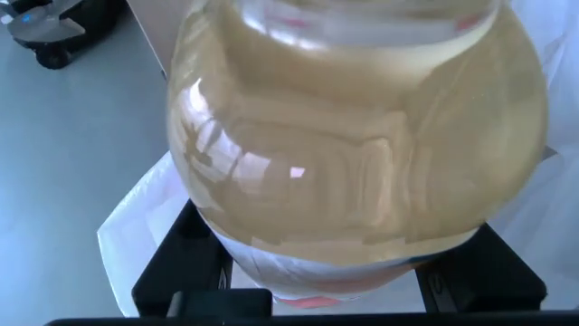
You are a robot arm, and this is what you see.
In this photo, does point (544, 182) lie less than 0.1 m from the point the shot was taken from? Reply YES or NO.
NO.
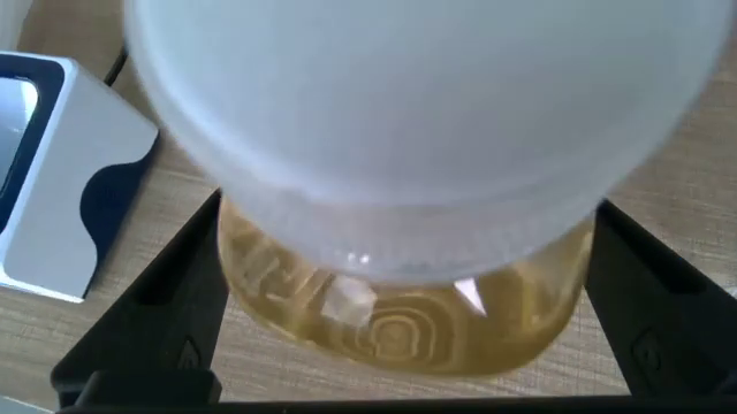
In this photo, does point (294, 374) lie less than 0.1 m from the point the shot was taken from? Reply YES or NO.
NO.
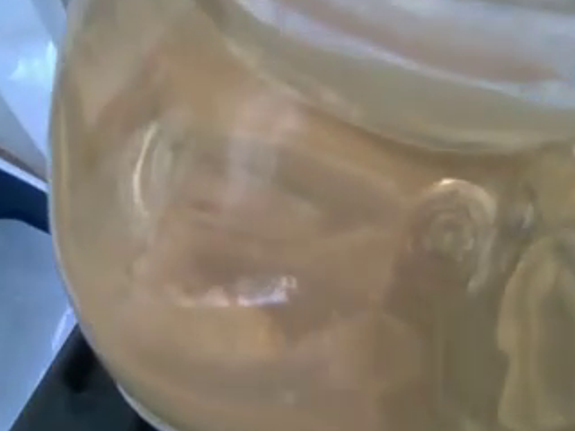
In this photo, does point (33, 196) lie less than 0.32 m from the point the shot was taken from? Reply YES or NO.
YES.
